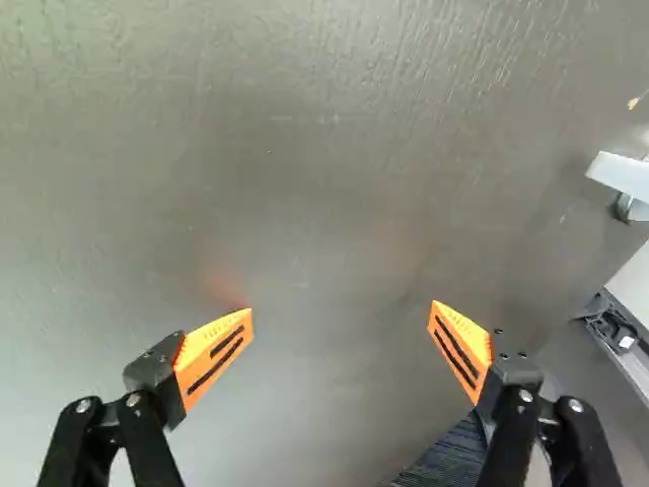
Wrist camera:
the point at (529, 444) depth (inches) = 3.3
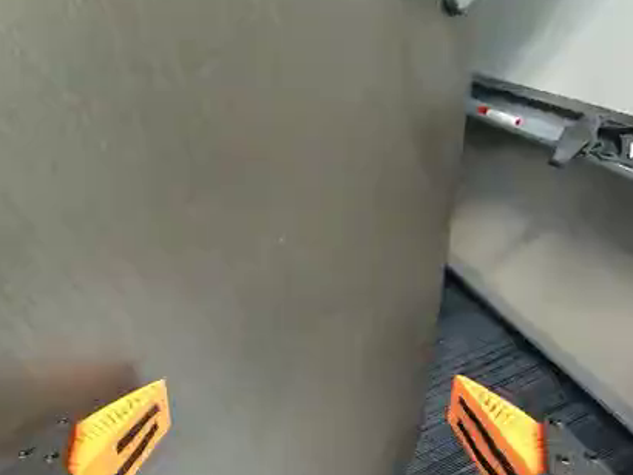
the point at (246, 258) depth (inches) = 8.2
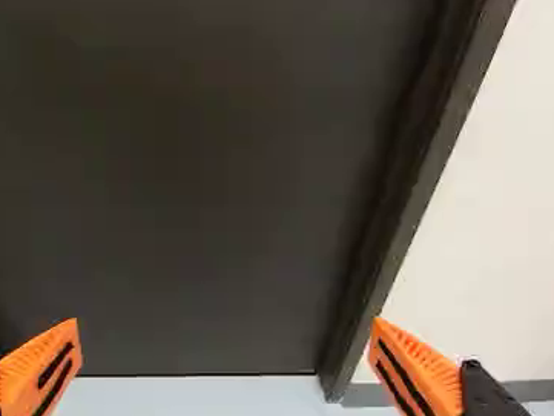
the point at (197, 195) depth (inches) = 27.1
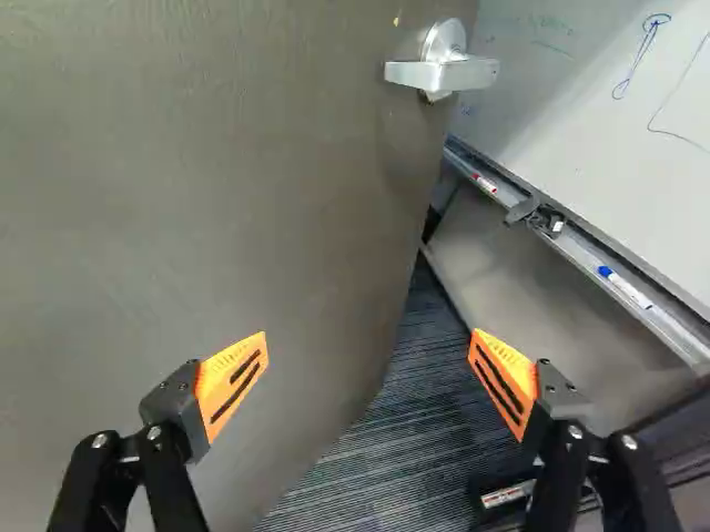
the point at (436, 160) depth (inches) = 17.7
